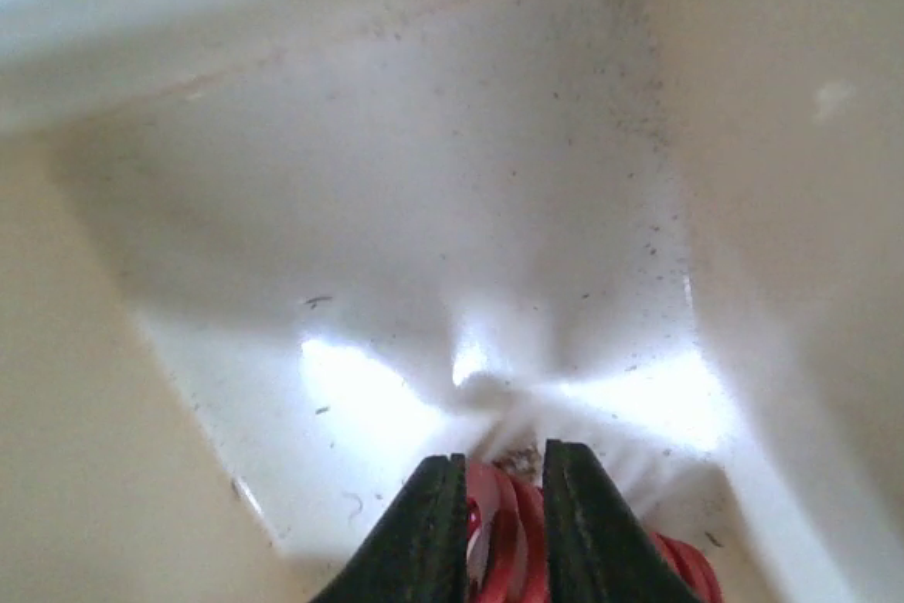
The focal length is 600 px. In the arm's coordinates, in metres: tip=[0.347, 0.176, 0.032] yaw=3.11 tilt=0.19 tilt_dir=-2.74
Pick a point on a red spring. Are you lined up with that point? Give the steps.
Red spring: at (506, 582)
Spot straight below the gripper: (480, 412)
Gap right in the image ≈ 0.001 m
Gap up in the image ≈ -0.018 m
Image right, in the arm's axes = (cos(yaw), sin(yaw)) = (cos(3.11), sin(3.11)) = (-1.000, 0.032)
Image up, in the arm's axes = (-sin(yaw), cos(yaw)) = (-0.032, -1.000)
Move = gap right × image right + gap up × image up = 0.001 × (-1.000, 0.032) + (-0.018) × (-0.032, -1.000) = (0.000, 0.018) m
New position = tip + move = (0.347, 0.176) + (0.000, 0.018) = (0.347, 0.194) m
Distance to move = √(0.000² + 0.018²) = 0.018 m
Lined up (within 0.02 m)? 0.018 < 0.02, so yes
